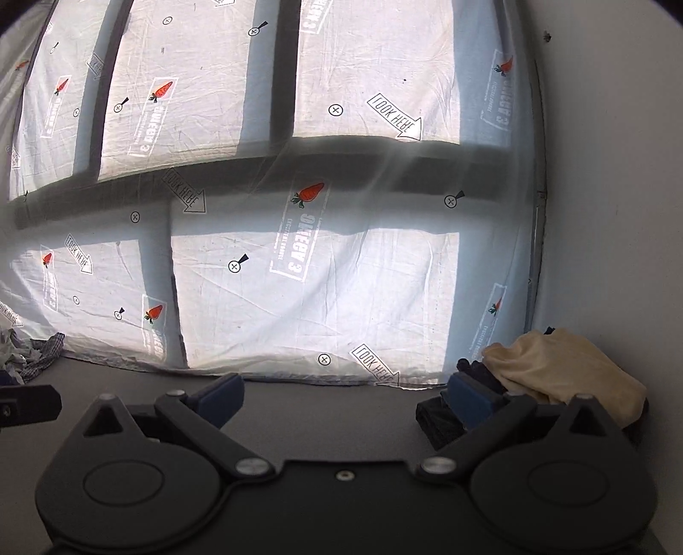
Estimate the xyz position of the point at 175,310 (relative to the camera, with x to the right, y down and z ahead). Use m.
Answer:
(-0.415, 0.032, 0.685)

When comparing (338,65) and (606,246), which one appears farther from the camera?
(338,65)

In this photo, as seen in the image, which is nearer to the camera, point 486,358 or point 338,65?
point 486,358

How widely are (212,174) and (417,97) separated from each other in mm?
464

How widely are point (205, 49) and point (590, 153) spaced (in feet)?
2.867

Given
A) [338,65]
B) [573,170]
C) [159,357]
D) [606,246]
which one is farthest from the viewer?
[159,357]

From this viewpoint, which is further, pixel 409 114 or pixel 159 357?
pixel 159 357

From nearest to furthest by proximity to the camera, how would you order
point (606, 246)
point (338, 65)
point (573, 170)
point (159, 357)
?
point (606, 246) < point (573, 170) < point (338, 65) < point (159, 357)

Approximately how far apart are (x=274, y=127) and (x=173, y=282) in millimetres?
416

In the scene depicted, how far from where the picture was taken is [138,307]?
0.687 meters

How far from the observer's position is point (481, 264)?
2.148 feet

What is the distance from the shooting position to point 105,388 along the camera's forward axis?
60.8cm

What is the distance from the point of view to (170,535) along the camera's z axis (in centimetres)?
3.3

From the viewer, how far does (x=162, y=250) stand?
0.641 metres

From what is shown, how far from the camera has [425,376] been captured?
0.717 meters

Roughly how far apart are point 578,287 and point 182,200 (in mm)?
852

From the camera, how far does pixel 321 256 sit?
0.653 meters

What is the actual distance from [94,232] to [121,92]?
382mm

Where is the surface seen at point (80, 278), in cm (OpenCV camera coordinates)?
(-75.9, -5.1, 66.4)

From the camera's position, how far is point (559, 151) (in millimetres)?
533

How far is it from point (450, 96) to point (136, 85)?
77.2 centimetres

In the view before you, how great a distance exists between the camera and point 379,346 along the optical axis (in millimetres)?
732

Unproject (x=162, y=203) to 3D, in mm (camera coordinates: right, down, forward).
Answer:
(-422, -211, 611)
